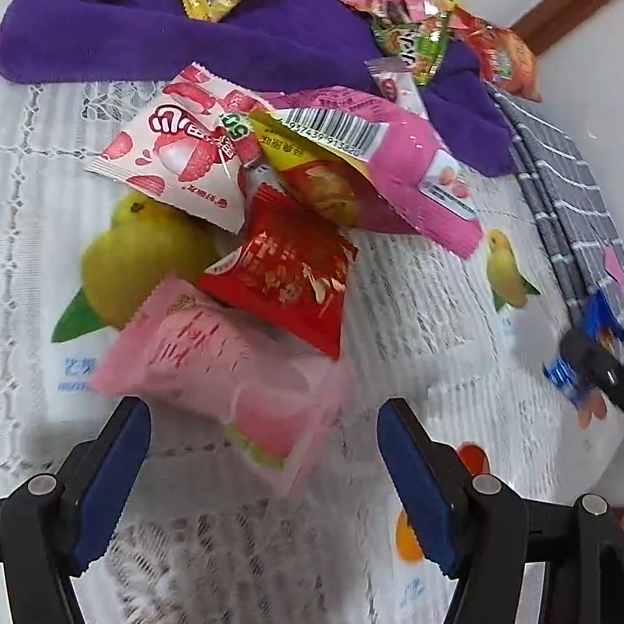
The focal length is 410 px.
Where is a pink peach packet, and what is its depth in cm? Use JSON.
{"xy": [196, 354], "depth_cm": 11.6}
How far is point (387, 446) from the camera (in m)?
0.104
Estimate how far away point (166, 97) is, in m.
0.159
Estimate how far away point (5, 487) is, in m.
0.098
